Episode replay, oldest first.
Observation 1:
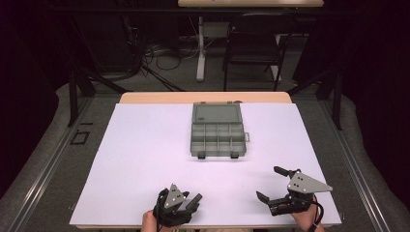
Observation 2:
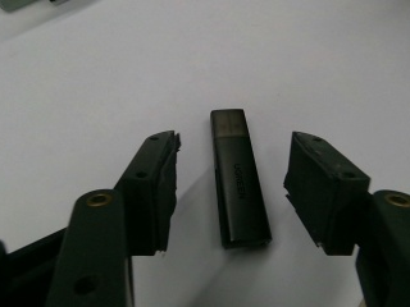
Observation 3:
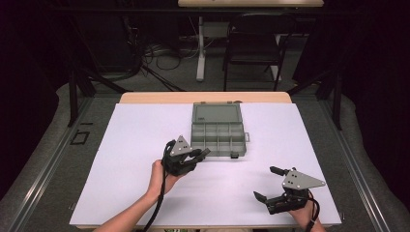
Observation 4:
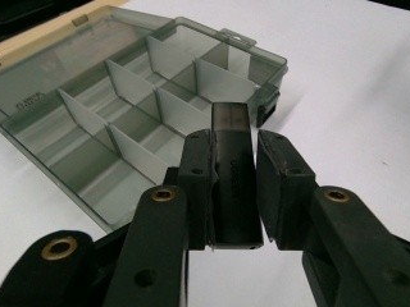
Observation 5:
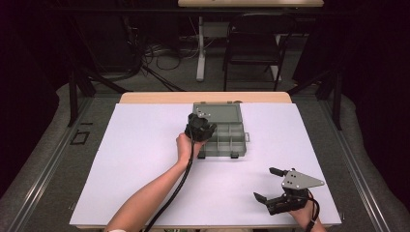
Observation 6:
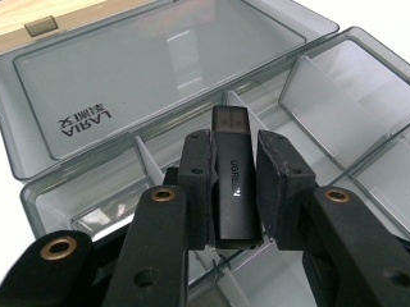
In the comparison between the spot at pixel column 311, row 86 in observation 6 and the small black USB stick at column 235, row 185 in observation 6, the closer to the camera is the small black USB stick at column 235, row 185 in observation 6.
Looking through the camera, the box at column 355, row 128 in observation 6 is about 14 centimeters away.
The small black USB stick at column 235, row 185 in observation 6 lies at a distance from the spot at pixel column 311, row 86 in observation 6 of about 9 centimeters.
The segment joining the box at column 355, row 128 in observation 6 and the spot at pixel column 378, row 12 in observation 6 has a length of 17 centimeters.
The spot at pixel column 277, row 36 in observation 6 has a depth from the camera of 20 centimeters.
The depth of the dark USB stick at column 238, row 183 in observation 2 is 11 centimeters.
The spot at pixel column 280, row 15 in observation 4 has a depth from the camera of 37 centimeters.
